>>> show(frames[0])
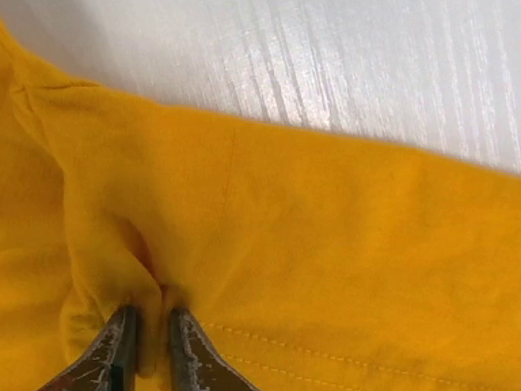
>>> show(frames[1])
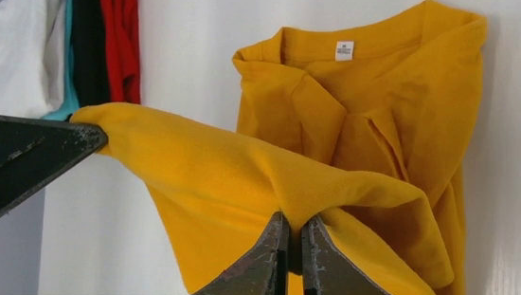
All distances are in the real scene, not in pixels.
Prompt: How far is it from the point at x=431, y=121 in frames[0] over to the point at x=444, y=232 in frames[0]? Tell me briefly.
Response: Close to 0.03 m.

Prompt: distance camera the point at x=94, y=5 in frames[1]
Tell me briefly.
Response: That's 0.55 m.

